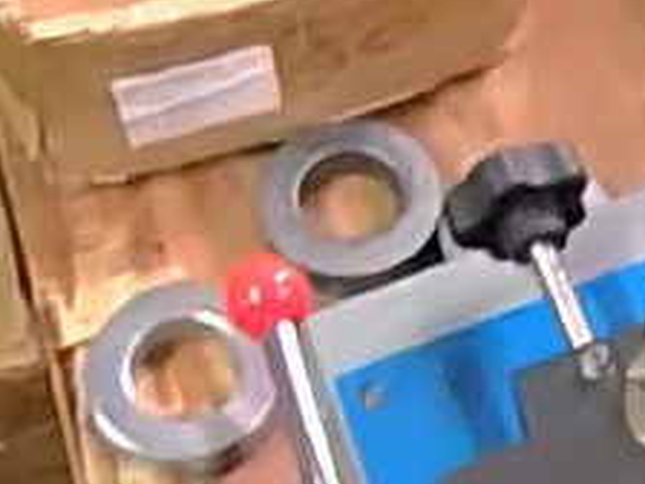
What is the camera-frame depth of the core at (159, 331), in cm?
88.9
